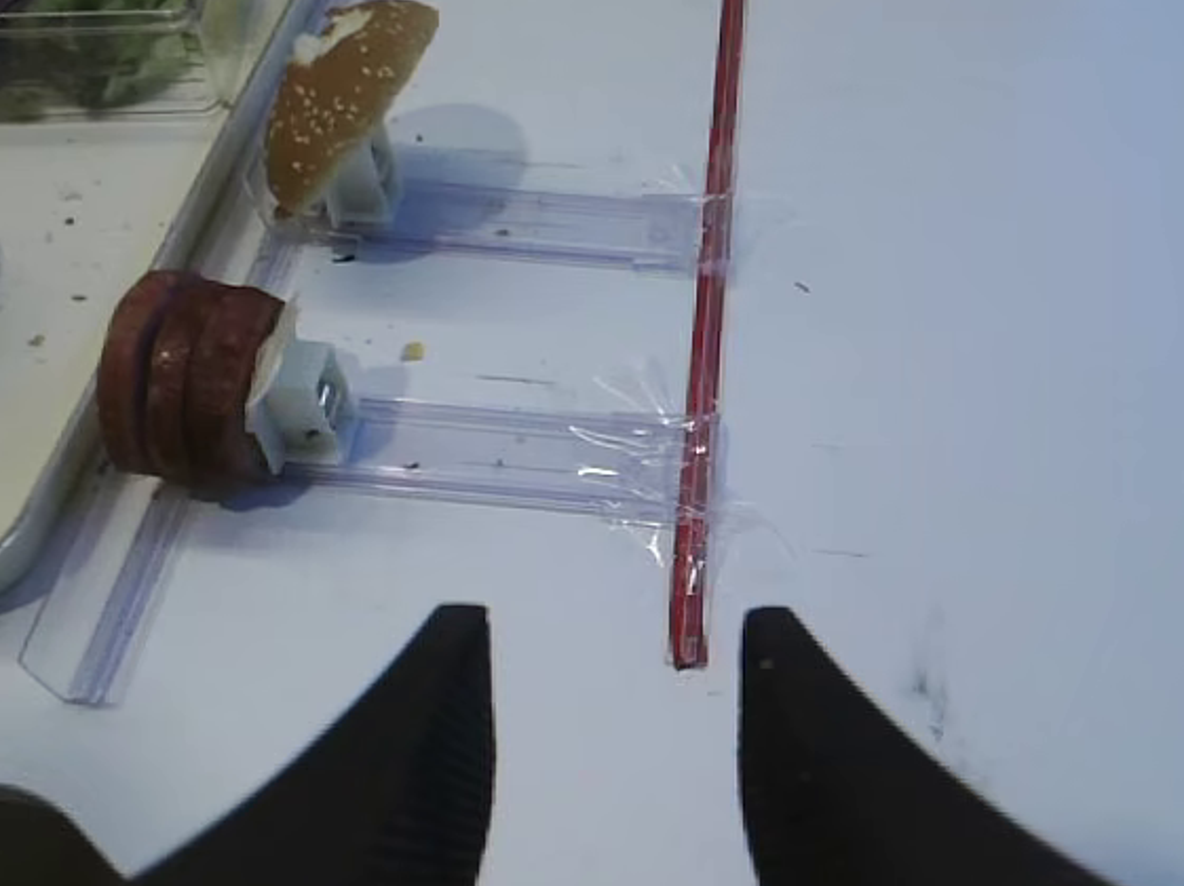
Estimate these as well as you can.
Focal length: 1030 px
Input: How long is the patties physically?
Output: 6.3cm
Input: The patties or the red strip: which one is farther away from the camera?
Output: the red strip
